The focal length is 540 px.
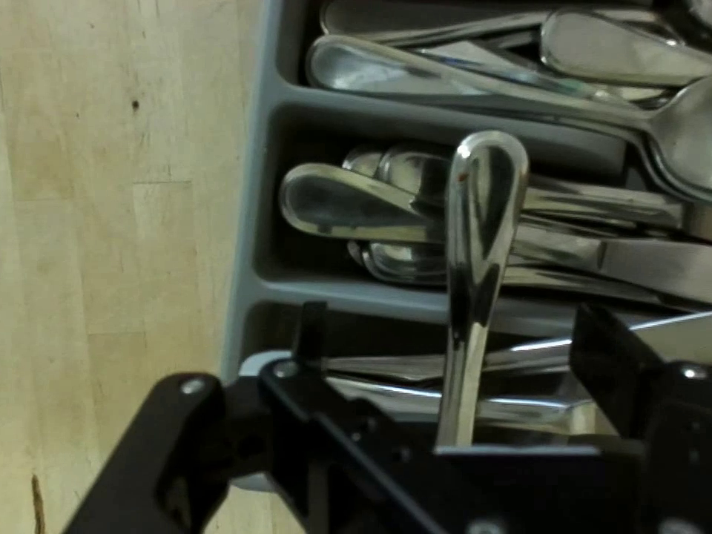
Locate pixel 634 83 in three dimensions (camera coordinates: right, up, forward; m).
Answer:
(0.100, 0.066, 0.197)

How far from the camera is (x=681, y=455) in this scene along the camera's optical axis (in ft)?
0.285

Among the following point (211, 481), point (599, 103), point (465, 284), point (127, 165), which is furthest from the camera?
point (127, 165)

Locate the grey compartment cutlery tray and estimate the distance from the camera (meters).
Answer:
[252,185], 0.174 meters

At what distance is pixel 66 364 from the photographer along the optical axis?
8.71 inches

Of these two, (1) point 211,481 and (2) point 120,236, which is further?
(2) point 120,236

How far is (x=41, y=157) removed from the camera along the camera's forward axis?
213 millimetres

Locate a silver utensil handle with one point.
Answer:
(484, 192)

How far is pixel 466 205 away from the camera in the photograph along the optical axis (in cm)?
17.2

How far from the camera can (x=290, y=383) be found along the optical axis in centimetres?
11.4

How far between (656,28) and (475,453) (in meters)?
0.178

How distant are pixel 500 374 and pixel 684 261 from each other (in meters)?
0.084

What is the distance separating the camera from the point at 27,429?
22.3 cm

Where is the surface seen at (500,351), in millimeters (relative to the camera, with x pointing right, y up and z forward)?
(48, -28, 182)

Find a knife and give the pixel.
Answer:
(707, 271)

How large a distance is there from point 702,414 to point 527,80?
0.139 meters

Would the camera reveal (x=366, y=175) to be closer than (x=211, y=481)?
No

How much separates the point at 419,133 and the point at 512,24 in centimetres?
5.6

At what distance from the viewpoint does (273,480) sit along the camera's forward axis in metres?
0.119

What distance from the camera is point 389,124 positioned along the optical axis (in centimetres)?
18.4
